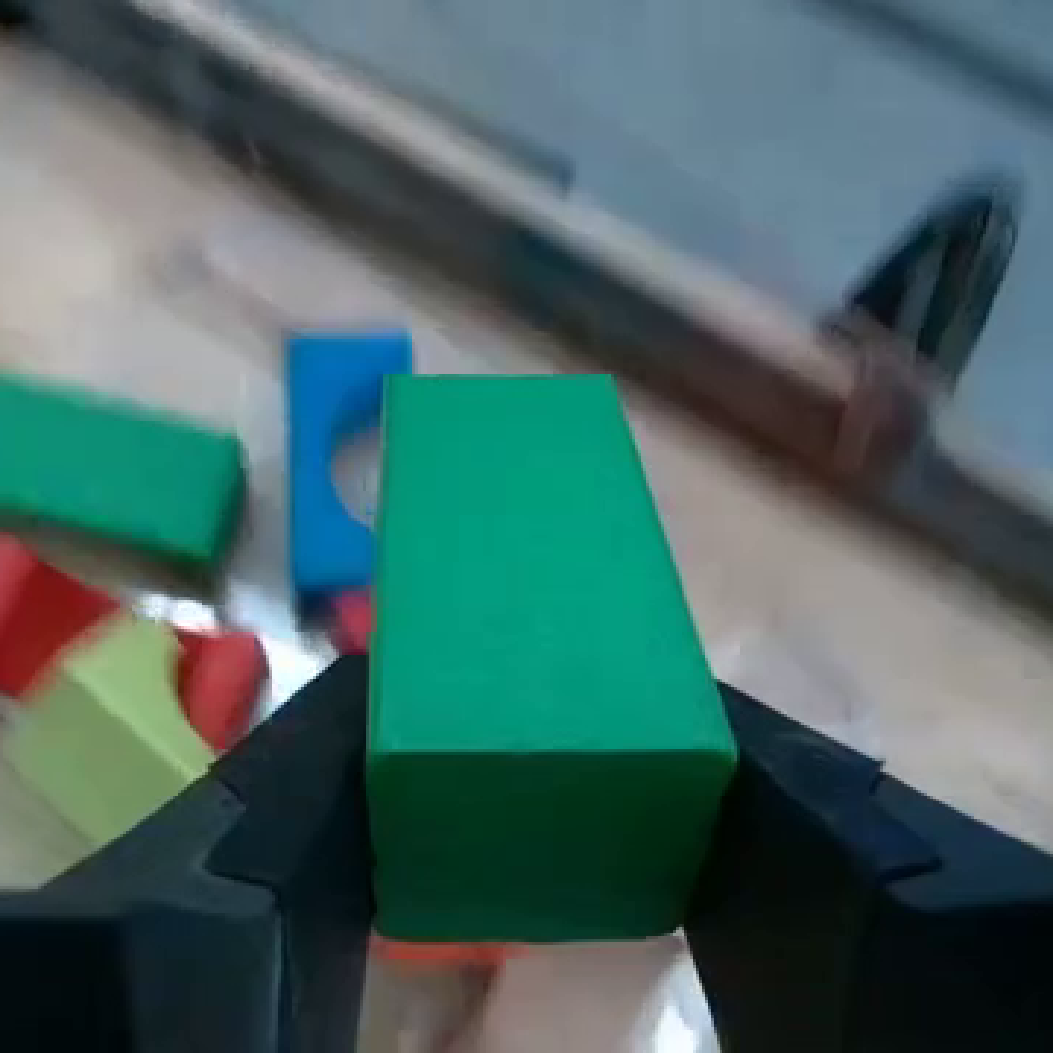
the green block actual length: 6.5 cm
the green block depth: 8.5 cm
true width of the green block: 2.9 cm
